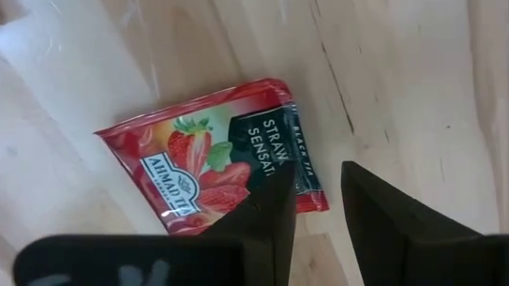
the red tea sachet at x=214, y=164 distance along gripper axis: 1.1 cm
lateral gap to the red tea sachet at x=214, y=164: left: 4.0 cm
